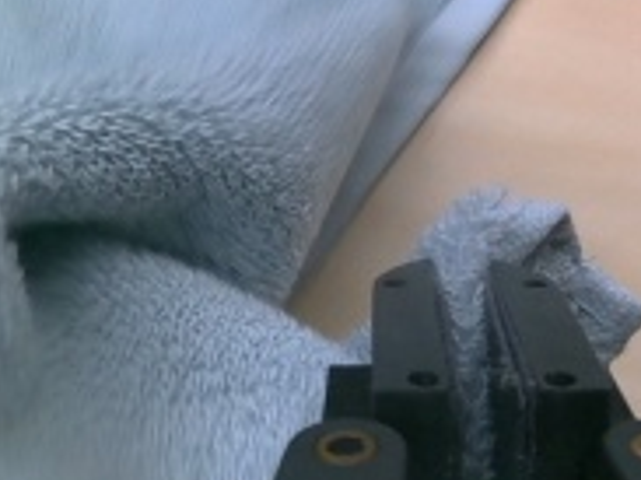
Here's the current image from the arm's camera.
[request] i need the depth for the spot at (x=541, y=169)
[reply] about 18.9 cm
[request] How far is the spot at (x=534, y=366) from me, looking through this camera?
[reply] about 7.8 cm
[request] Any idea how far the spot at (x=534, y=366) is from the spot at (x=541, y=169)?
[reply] about 12.0 cm
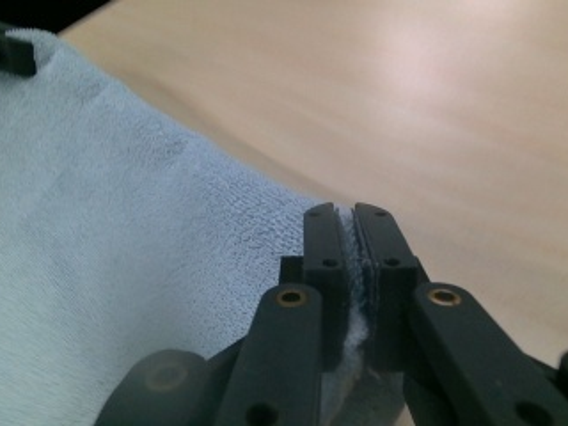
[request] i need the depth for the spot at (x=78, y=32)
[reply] about 47.1 cm
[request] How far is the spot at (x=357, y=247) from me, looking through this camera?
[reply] about 9.8 cm
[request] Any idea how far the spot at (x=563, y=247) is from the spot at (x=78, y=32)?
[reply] about 53.1 cm
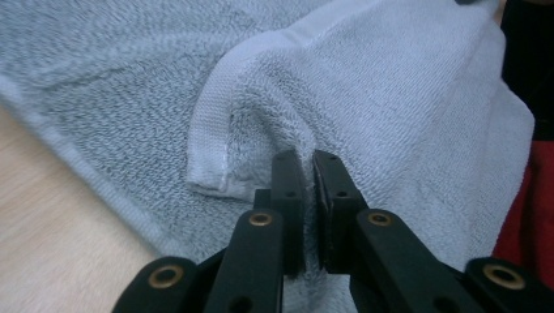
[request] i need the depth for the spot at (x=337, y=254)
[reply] about 7.8 cm
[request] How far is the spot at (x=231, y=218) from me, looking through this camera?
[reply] about 9.6 cm
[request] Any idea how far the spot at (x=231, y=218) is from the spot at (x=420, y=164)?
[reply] about 10.0 cm
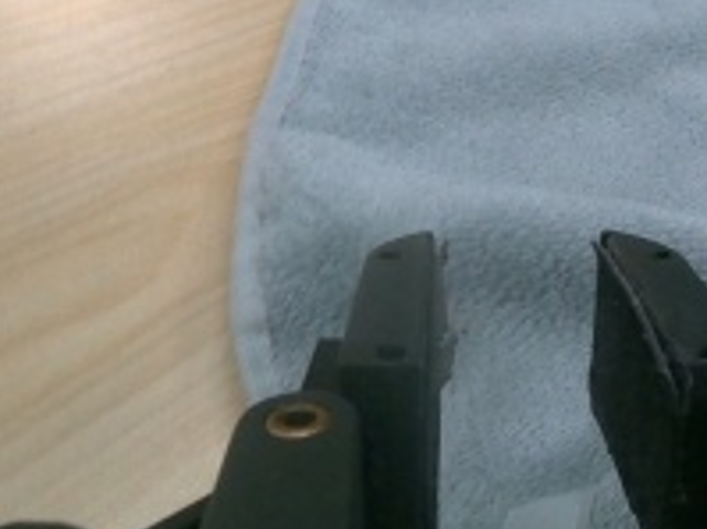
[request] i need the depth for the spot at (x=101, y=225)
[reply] about 17.3 cm
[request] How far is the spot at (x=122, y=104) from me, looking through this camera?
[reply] about 19.2 cm
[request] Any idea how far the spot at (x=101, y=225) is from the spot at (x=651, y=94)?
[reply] about 15.2 cm
